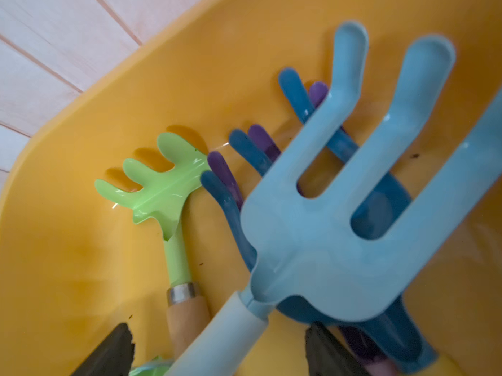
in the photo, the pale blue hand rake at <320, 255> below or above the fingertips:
Above
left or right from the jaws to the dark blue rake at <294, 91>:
Right
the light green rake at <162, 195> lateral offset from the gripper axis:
Left 40mm
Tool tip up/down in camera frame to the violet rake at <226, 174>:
Up
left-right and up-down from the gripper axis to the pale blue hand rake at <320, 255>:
Right 38mm / up 28mm
